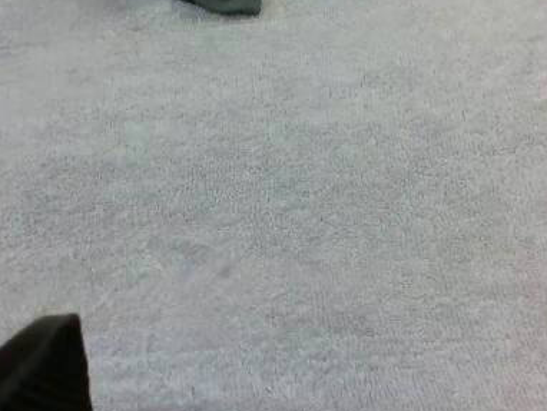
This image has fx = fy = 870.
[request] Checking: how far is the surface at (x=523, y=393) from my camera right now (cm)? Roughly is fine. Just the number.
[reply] 34
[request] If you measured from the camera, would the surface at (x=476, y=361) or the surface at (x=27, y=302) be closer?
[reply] surface at (x=476, y=361)
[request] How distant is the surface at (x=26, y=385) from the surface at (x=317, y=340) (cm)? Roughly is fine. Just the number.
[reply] 28
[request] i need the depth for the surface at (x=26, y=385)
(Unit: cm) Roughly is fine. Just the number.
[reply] 9
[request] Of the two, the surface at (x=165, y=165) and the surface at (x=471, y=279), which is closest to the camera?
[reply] surface at (x=471, y=279)
